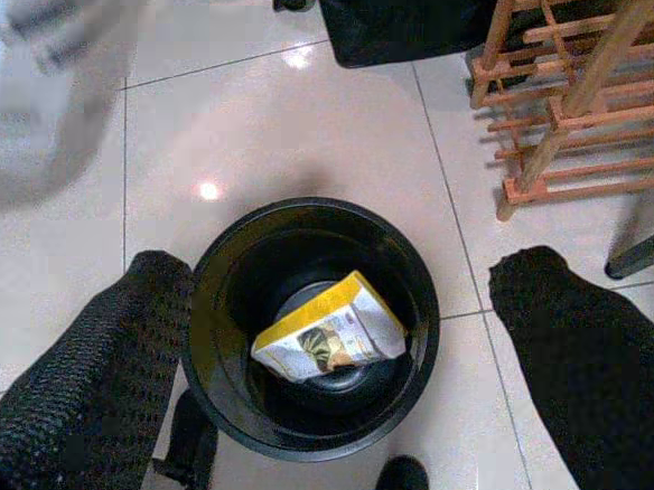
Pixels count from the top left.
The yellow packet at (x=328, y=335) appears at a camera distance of 51.3 cm.
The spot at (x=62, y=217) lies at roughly 74.2 cm from the camera.
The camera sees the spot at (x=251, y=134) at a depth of 74.3 cm.
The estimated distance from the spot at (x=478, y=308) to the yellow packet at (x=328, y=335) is 22.8 cm.
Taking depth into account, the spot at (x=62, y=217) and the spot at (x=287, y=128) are 40.1 cm apart.
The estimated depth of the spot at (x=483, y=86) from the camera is 66.3 cm.
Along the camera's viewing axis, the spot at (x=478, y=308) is 61.8 cm out.
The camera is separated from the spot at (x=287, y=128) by 73.7 cm.
